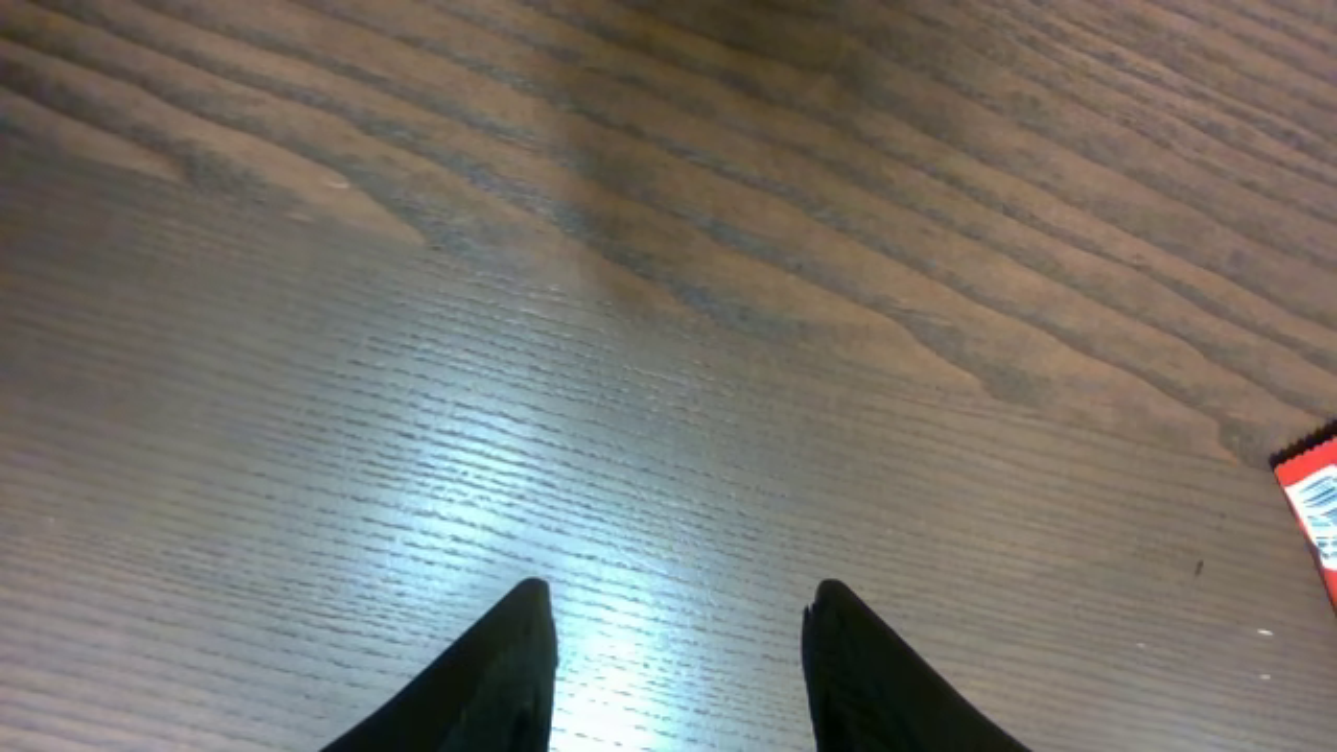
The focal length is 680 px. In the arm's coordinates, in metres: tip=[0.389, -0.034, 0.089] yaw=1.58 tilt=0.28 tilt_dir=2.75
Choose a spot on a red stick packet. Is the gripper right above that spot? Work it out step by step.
Red stick packet: pixel (1306, 462)
Where the gripper would land: (631, 424)
Offset right in the picture ~ 0.212 m
Offset up in the picture ~ -0.014 m
Picture right, in the arm's axes = (cos(yaw), sin(yaw)) = (cos(1.58), sin(1.58)) = (-0.009, 1.000)
Picture up, in the arm's axes = (-sin(yaw), cos(yaw)) = (-1.000, -0.009)
Move = offset right * picture right + offset up * picture up = 0.212 * (-0.009, 1.000) + (-0.014) * (-1.000, -0.009) = (0.012, 0.212) m
New position = tip + move = (0.389, -0.034) + (0.012, 0.212) = (0.401, 0.178) m
Distance to move = sqrt(0.012**2 + 0.212**2) = 0.212 m
Lined up (within 0.02 m)? 0.212 >= 0.02, so no
